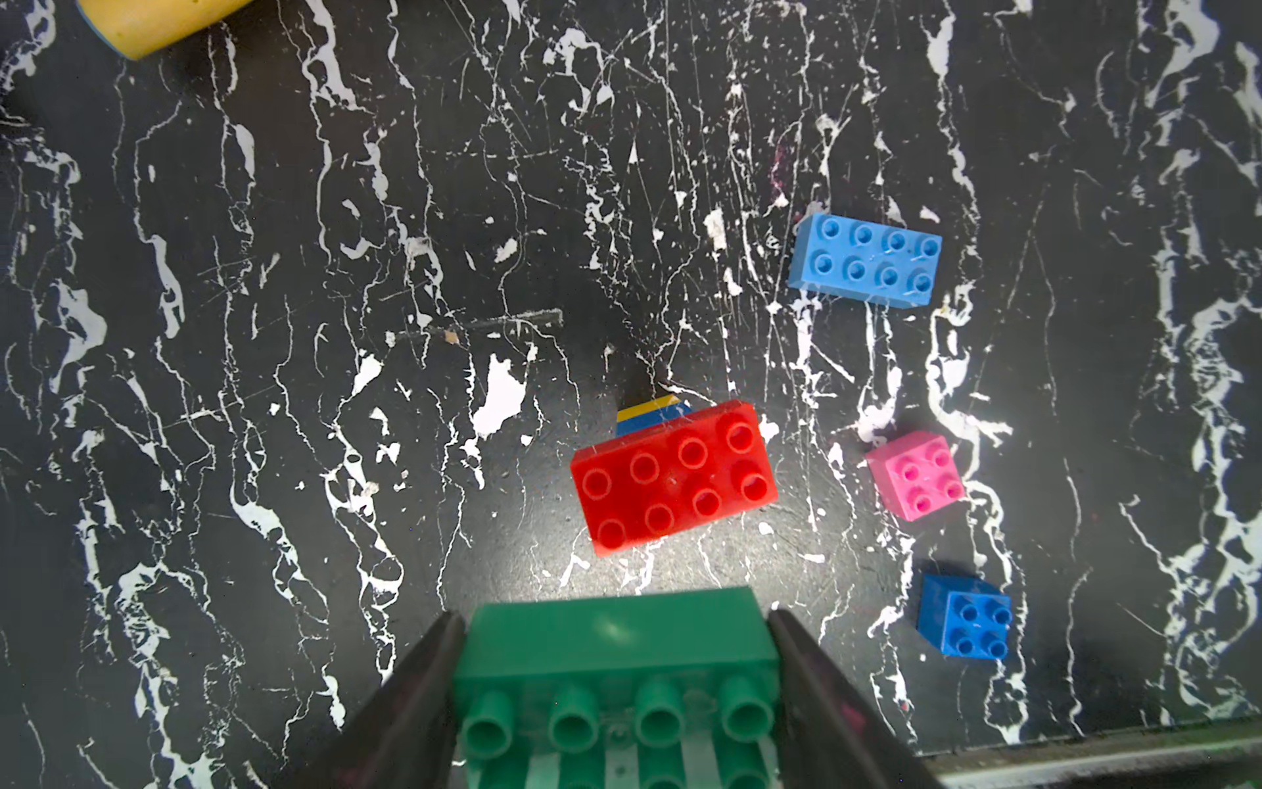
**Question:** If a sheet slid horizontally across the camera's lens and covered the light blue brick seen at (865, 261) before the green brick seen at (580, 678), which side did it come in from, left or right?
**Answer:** right

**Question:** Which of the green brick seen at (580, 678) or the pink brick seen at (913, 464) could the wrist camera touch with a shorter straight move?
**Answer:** the green brick

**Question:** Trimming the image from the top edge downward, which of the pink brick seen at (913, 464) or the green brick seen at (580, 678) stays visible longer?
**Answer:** the green brick

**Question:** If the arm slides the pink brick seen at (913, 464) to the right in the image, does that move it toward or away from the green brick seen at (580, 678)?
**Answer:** away from

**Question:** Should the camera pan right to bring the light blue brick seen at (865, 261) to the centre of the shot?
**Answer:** yes

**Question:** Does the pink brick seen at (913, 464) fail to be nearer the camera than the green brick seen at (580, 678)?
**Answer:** yes

